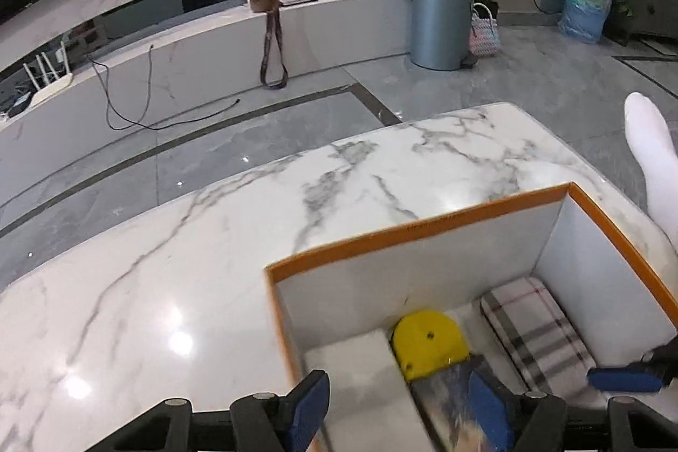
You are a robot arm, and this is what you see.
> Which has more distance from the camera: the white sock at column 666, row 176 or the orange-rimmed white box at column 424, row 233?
The white sock, by depth.
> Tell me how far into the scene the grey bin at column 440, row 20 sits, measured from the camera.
Roughly 1325 millimetres from the viewpoint.
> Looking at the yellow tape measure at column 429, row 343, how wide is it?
Somewhere near 54 millimetres.
